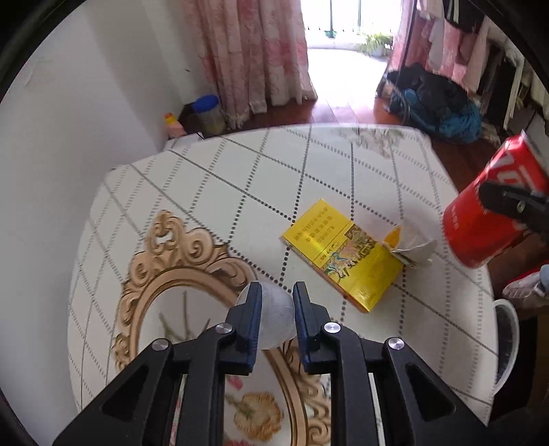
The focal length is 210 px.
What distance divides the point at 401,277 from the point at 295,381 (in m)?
0.136

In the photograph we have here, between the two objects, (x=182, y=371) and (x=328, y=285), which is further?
(x=328, y=285)

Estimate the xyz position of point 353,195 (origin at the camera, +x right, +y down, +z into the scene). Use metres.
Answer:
(0.085, -0.041, 0.218)

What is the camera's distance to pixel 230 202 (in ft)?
0.751

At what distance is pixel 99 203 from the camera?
26.3 cm

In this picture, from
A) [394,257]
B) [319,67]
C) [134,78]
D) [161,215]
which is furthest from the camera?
[319,67]

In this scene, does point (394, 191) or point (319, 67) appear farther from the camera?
point (319, 67)

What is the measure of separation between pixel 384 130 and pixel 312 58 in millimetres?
1930

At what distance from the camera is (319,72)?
1.251m

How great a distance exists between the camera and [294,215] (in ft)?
0.702

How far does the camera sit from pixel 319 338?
0.073 metres

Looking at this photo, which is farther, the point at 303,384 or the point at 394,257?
the point at 394,257

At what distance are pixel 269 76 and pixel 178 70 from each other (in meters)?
0.523

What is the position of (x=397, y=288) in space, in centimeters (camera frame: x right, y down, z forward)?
(11.5, 5.3, 17.0)

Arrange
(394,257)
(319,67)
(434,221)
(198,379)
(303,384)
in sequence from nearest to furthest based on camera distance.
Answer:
(198,379) < (303,384) < (394,257) < (434,221) < (319,67)

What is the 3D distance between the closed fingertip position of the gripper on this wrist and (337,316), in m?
0.075

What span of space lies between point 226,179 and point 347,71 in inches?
67.78

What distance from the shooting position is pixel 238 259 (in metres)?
0.199

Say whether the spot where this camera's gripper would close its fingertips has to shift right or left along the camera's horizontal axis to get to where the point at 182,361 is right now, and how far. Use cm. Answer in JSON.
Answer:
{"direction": "left", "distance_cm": 3.3}

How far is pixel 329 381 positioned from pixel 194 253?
17.9 cm

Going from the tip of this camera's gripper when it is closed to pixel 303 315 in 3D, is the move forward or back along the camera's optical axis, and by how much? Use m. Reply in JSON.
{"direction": "back", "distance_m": 0.046}

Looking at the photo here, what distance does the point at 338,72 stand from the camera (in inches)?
49.17

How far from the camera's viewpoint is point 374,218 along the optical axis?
20.4 cm

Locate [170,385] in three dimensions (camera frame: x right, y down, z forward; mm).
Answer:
(-35, 51, 49)

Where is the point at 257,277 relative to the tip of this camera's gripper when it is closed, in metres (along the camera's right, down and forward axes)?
(-0.017, 0.006, 0.060)

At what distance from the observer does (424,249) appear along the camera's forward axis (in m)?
0.146

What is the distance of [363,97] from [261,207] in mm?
1293
